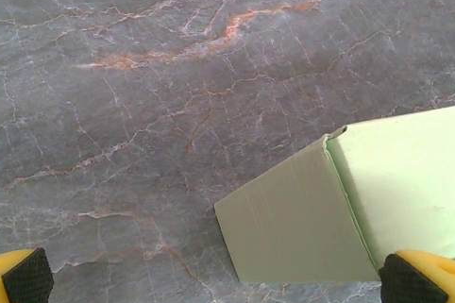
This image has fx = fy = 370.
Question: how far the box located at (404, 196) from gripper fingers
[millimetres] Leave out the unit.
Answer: 58

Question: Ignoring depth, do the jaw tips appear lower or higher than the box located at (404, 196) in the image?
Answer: lower

